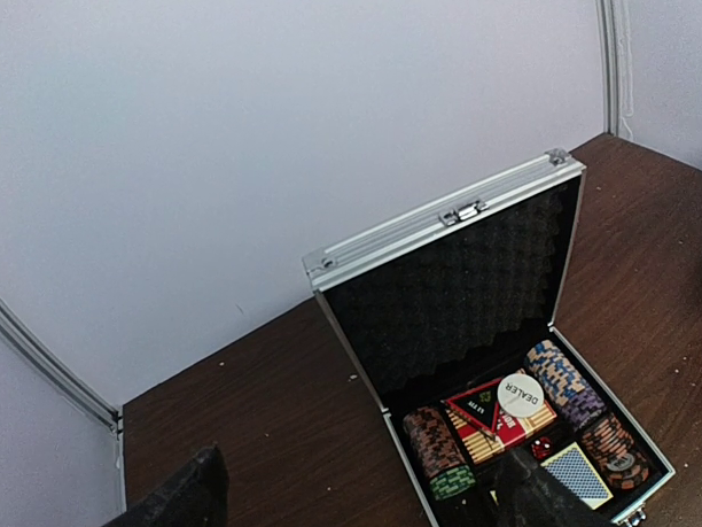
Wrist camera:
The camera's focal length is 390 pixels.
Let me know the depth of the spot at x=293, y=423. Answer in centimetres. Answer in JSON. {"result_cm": 42.9}
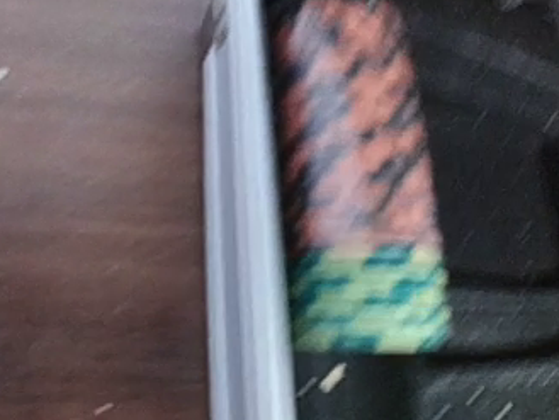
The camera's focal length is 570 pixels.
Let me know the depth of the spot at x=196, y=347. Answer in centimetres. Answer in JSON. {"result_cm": 14.1}
